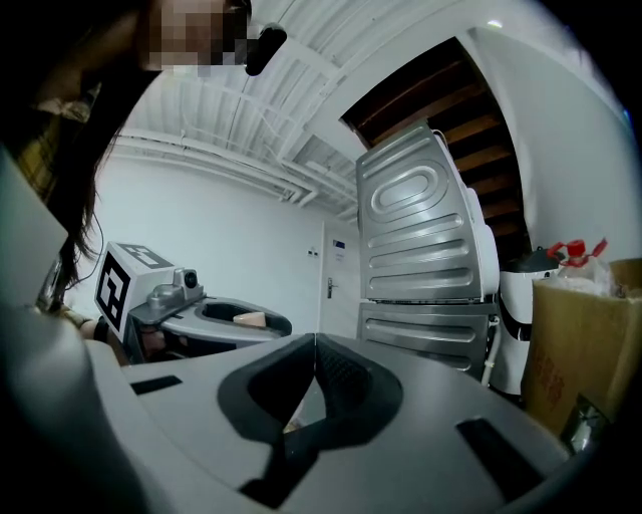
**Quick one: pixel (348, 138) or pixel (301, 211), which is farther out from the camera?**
I'd go with pixel (301, 211).

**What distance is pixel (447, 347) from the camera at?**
Approximately 0.3 metres.

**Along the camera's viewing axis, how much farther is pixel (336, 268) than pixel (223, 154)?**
Around 1.2 metres deeper.

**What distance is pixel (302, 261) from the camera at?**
About 2.1 metres.

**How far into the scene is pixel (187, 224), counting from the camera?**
1.3 metres.

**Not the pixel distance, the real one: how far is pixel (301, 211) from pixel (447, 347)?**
roughly 2.3 metres

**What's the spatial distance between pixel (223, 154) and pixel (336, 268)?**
It's about 2.2 metres.

